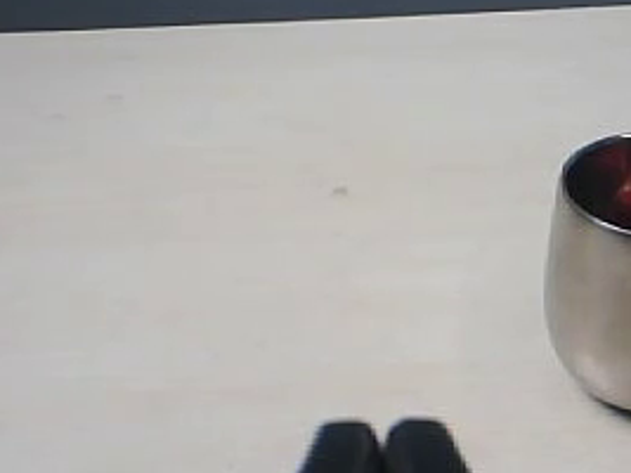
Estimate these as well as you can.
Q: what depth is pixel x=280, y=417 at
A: Pixel x=280, y=417 appears at a camera distance of 0.422 meters.
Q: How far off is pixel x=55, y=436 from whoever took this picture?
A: Seen from the camera, pixel x=55, y=436 lies at a depth of 0.422 meters.
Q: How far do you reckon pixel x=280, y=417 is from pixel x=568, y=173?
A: The direct distance between pixel x=280, y=417 and pixel x=568, y=173 works out to 0.135 meters.
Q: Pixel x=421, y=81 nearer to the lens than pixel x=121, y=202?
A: No
